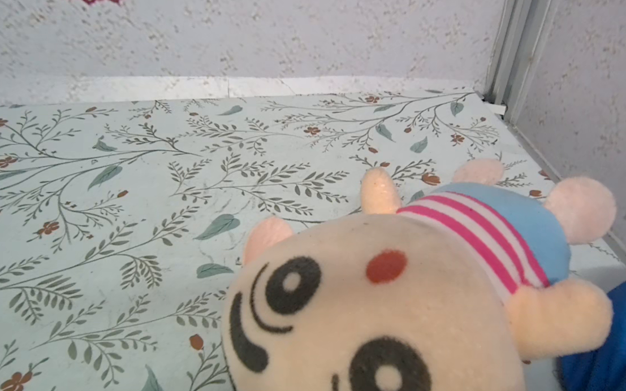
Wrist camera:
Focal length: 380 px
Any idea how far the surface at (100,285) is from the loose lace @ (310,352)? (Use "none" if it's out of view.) none
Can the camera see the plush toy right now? yes
